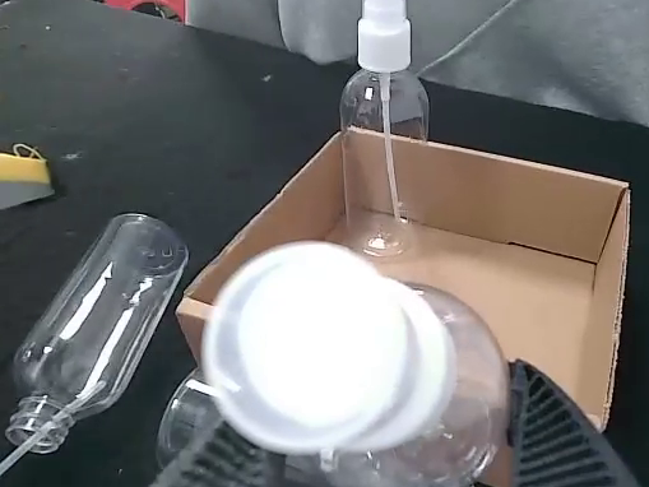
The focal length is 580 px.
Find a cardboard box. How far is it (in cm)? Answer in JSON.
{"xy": [519, 237], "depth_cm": 32.2}
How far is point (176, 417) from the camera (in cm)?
21.3
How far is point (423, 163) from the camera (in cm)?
30.0
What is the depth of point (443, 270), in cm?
30.9
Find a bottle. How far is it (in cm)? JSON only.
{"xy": [384, 100], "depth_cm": 26.4}
